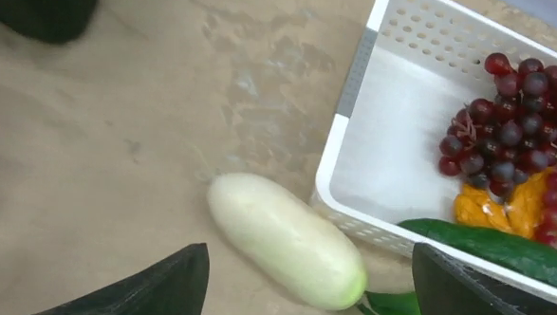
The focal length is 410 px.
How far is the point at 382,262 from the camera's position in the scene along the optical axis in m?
0.341

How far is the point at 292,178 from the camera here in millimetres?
349

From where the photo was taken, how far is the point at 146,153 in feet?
1.097

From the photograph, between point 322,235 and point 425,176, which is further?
point 425,176

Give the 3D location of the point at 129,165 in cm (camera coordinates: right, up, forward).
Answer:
(-11.4, -0.6, 32.9)

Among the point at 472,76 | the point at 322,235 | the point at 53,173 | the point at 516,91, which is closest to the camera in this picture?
the point at 322,235

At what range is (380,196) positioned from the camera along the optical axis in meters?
0.355

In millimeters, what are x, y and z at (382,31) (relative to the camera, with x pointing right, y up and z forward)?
(100, 120, 383)

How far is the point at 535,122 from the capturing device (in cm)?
33.7

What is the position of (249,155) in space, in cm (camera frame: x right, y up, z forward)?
(-2.4, 0.2, 34.9)

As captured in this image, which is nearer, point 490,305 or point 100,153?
point 490,305

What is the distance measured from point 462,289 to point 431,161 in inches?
11.73

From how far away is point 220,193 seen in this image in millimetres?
293

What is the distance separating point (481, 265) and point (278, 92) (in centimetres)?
21.7

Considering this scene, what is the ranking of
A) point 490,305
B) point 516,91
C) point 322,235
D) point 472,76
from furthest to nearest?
point 472,76 → point 516,91 → point 322,235 → point 490,305

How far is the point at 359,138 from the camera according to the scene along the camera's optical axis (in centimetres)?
36.8

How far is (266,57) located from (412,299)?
0.241 m

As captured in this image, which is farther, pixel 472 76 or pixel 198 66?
pixel 472 76

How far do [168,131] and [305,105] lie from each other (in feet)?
0.393

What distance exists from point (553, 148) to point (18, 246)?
43.5 centimetres

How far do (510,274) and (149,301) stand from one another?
0.842ft

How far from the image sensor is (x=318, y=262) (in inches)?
10.92

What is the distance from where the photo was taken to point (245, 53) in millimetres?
379
